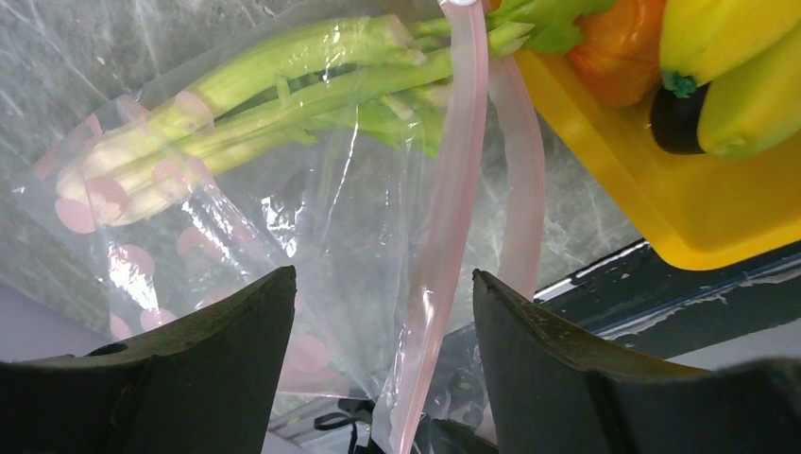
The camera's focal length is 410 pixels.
Would turning the camera right swing it toward or away from the yellow tray at (713, 208)?
1. away from 2. toward

2. toward

Gripper's trailing side when heading for the red-orange pepper at (613, 61), camera view: right or left?
1. right 2. left

2. left

Moving the red-orange pepper at (613, 61) which way, left or right, would make it more off-centre in the picture?
1. right 2. left

1. right

